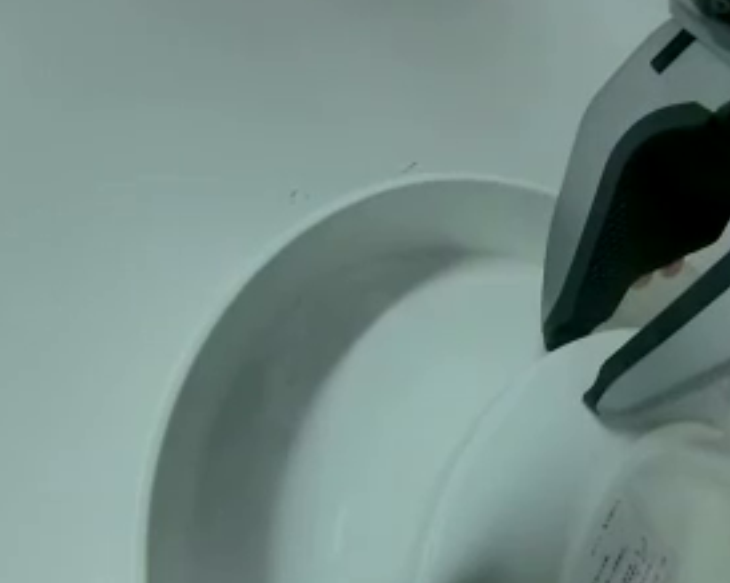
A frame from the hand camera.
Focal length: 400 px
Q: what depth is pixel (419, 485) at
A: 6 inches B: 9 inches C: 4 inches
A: A
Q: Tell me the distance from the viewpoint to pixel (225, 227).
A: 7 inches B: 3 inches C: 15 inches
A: A
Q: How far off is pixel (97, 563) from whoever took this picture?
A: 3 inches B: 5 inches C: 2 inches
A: B
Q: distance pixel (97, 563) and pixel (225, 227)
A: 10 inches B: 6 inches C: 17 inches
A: B
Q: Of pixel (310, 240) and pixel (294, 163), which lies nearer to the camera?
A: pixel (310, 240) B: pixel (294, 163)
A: A
